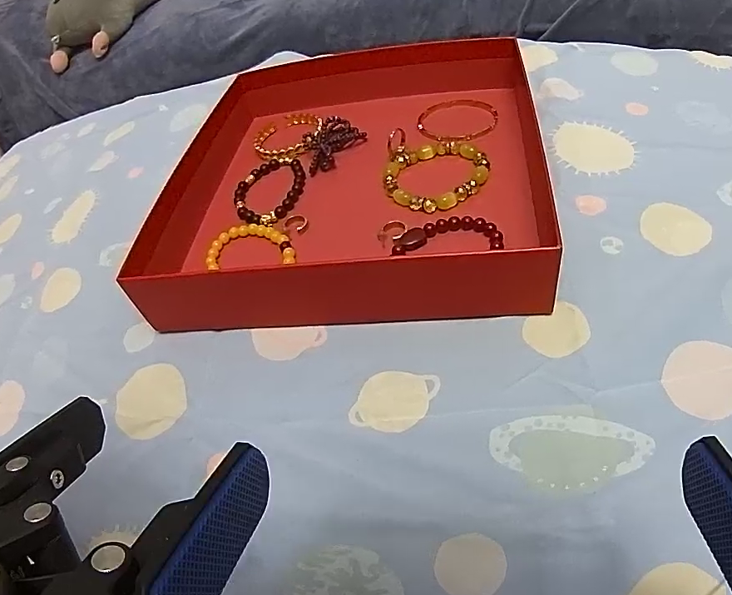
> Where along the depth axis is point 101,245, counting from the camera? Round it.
39 cm
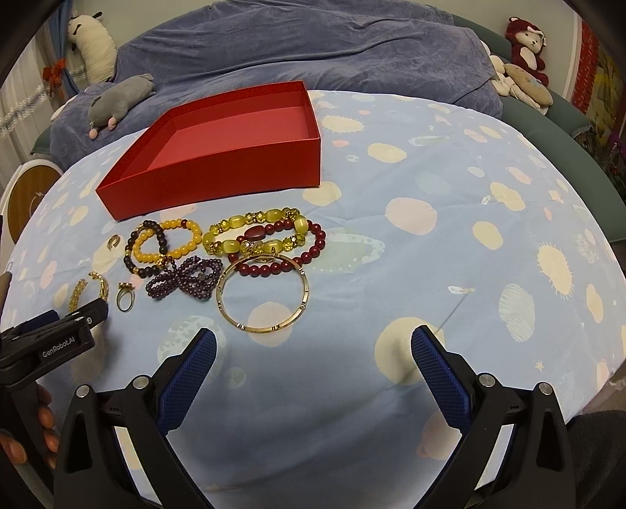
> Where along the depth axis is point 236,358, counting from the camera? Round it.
13 cm
